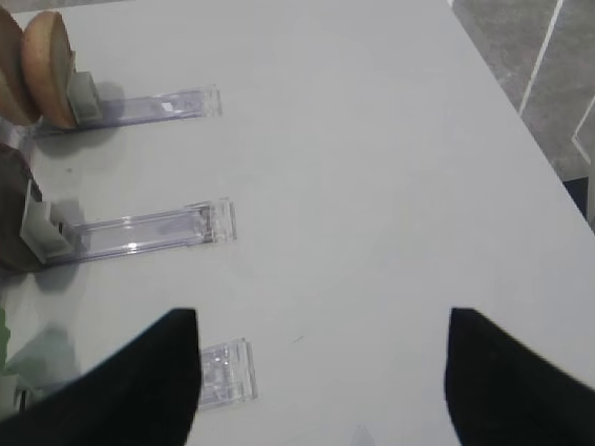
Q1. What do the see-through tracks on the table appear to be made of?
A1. They appear to be made of clear plastic.

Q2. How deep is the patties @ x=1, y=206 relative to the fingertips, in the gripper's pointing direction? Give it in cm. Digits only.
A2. 16.6

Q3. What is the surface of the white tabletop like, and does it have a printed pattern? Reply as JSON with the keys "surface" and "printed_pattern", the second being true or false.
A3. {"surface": "smooth", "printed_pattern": false}

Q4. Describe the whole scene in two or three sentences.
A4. A white tabletop fills most of the view, with clear tracks and light-coloured blocks along the left side holding tan and dark brown rounded pieces. Two black gripper fingers reach in from the bottom, and a grey floor shows at the upper right.

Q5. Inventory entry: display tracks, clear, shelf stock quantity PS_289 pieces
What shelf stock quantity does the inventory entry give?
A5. PS_289 pieces

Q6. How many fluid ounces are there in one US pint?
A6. There are 16 US fluid ounces in one US pint.

